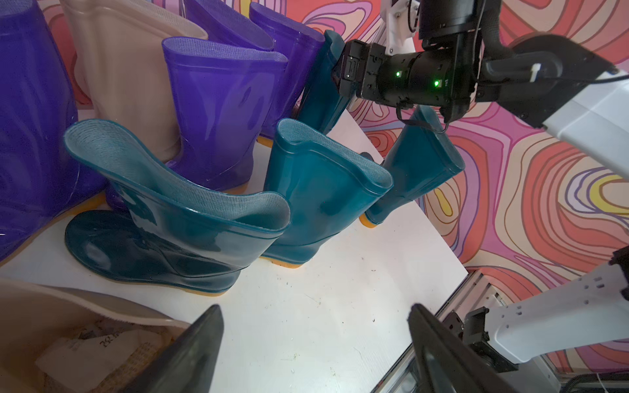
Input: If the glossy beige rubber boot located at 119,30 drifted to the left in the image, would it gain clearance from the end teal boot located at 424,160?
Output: Yes.
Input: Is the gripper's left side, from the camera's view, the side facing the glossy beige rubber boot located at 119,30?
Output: Yes.
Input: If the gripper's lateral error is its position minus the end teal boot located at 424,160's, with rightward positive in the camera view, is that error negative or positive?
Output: Negative.
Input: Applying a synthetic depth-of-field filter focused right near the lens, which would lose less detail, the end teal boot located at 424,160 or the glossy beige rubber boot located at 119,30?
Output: The glossy beige rubber boot.
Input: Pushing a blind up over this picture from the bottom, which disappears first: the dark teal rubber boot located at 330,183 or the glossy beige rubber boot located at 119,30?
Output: The dark teal rubber boot.
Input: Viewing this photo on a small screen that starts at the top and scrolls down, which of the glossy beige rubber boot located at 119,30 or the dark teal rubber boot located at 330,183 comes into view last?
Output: The dark teal rubber boot.
